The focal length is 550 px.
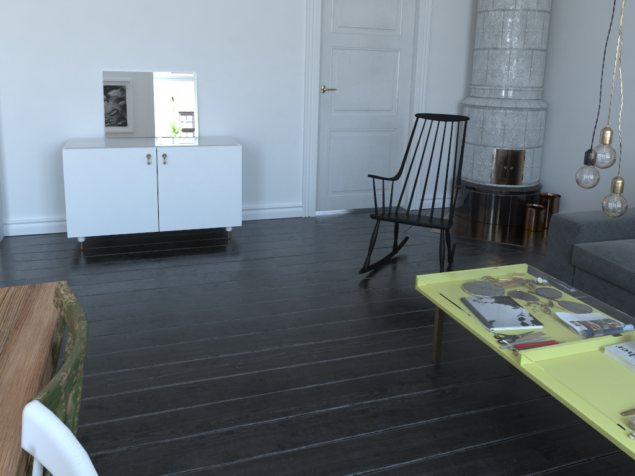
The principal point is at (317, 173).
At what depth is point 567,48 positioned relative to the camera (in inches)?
183

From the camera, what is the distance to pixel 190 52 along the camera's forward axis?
430 cm

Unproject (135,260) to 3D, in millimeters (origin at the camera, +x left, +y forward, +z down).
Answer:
(1227, 3683, 587)

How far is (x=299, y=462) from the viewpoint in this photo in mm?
1840

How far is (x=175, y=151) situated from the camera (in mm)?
3852

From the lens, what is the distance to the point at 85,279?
10.9 ft

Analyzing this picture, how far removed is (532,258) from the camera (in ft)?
12.9

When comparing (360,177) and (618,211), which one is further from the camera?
(360,177)

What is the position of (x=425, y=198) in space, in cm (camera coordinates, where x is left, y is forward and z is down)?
(-103, 523, 25)

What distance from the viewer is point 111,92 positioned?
4.14 m

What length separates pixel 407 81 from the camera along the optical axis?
502 cm

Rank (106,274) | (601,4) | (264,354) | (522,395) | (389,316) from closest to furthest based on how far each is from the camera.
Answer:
(522,395) → (264,354) → (389,316) → (106,274) → (601,4)

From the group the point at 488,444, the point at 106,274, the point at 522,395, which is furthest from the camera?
the point at 106,274

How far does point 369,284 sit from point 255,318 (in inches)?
32.5

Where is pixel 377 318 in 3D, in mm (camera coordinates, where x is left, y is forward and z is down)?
(-322, 2912, 779)

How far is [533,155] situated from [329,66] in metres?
1.93

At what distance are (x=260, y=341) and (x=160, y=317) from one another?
0.59 m

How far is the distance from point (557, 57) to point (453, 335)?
3.05 m

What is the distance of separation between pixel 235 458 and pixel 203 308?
1206mm

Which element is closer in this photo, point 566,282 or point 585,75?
point 566,282

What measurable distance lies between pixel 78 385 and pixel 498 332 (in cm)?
1013

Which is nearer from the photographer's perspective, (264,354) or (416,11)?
(264,354)

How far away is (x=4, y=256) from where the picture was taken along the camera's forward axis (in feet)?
12.1
